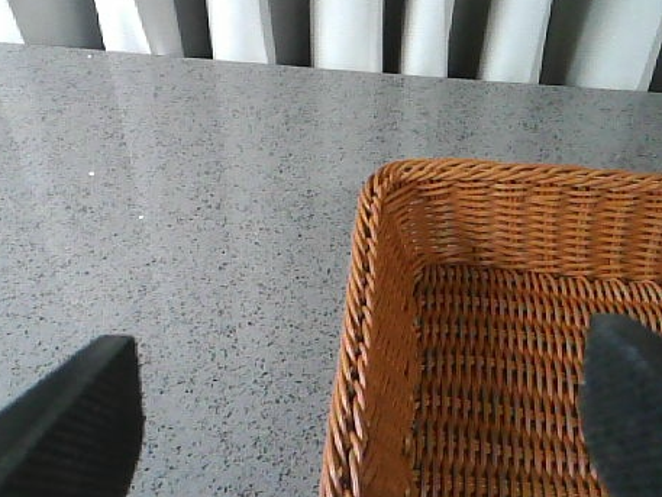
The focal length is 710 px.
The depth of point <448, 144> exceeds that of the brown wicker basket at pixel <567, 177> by 13 centimeters.
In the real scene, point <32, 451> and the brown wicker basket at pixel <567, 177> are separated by 37 centimeters, point to point.
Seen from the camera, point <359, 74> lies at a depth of 61 centimeters.
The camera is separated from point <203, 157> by 53 centimeters.
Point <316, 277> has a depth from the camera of 45 centimeters.
